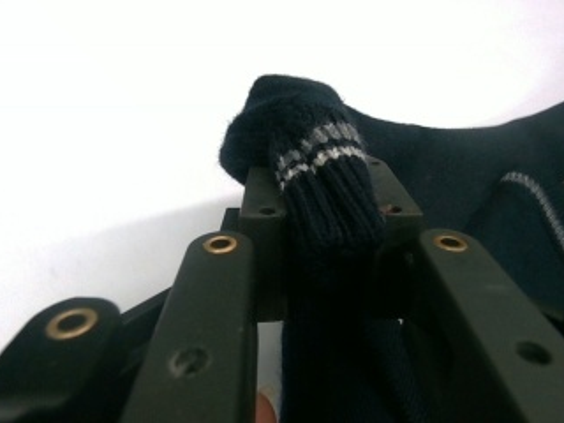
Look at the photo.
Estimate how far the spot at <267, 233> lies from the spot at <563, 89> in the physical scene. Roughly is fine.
~376 millimeters
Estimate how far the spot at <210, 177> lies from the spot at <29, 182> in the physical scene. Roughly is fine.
~86 millimeters
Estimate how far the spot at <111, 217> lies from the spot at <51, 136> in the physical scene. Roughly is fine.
~67 millimeters
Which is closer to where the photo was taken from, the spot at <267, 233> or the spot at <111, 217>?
the spot at <267, 233>
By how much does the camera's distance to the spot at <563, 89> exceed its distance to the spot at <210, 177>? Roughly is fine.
~130 millimeters
